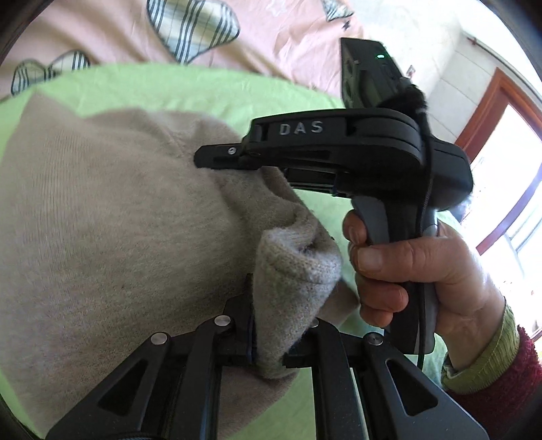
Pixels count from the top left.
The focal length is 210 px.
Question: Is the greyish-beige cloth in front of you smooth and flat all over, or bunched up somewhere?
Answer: It is bunched up where it is being pinched.

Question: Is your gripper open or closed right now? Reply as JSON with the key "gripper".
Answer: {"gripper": "closed"}

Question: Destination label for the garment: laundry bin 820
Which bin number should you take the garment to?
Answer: Bin 820

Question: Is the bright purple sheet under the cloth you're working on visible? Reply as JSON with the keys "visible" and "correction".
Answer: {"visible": true, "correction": "The sheet under the cloth is light green, not purple."}

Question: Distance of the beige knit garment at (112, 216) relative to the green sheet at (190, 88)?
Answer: around 0.264 metres

